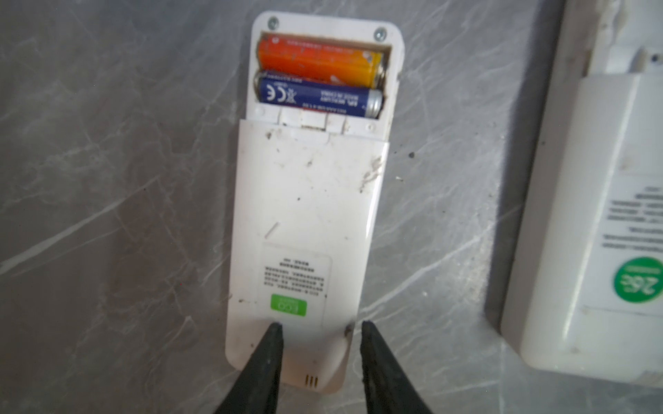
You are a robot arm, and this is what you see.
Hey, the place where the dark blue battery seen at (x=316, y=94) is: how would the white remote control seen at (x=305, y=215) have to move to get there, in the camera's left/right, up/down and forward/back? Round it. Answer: 0 cm right, 4 cm up and 1 cm back
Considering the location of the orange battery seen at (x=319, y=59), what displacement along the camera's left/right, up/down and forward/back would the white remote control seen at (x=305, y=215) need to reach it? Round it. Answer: 1 cm right, 5 cm up and 1 cm back
